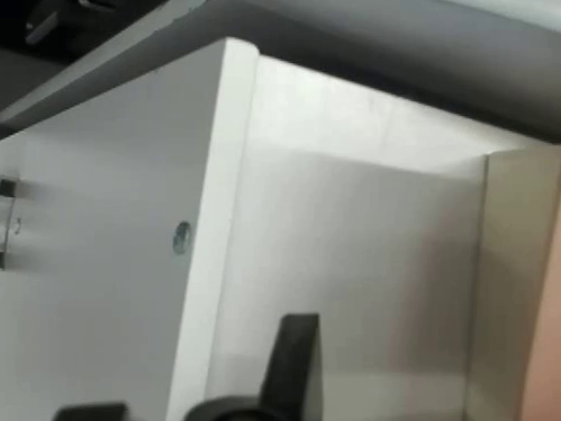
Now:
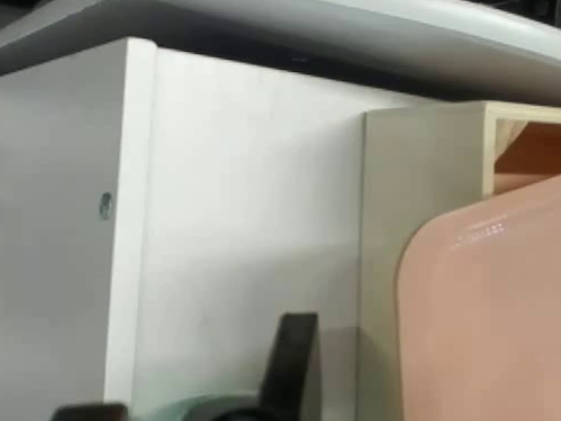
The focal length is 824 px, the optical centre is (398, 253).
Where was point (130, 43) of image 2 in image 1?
[229, 44]
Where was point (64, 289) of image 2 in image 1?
[119, 340]
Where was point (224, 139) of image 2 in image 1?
[326, 169]
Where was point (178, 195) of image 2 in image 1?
[267, 231]
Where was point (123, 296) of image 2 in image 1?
[191, 349]
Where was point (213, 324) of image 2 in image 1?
hidden
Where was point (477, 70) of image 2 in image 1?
out of view
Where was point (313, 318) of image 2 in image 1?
on the gripper
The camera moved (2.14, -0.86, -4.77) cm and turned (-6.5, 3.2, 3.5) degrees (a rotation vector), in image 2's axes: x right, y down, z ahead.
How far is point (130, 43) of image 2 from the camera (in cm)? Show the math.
In image 1: (229, 44)
Lens distortion: small
Without the rotation = (229, 44) rotated by (6.5, -3.2, -3.5) degrees = (157, -50)
Disparity in y = -50 - 43 = -93 px
Pixels from centre = -50 - 253 = -303 px
Depth = (focal length * move down - pixels from centre * move ahead) / disparity = (824 * (-0.86) - (-303) * (-4.77)) / (-93) = (-708.64 - 1445.31) / (-93) = -2153.95 / (-93) = 23.2 cm
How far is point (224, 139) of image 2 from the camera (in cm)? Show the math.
In image 1: (326, 169)
Lens distortion: small
Without the rotation = (326, 169) rotated by (6.5, -3.2, -3.5) degrees = (270, 78)
Disparity in y = 78 - 139 = -61 px
Pixels from centre = 78 - 253 = -175 px
Depth = (focal length * move down - pixels from centre * move ahead) / disparity = (824 * (-0.86) - (-175) * (-4.77)) / (-61) = (-708.64 - 834.75) / (-61) = -1543.39 / (-61) = 25.3 cm
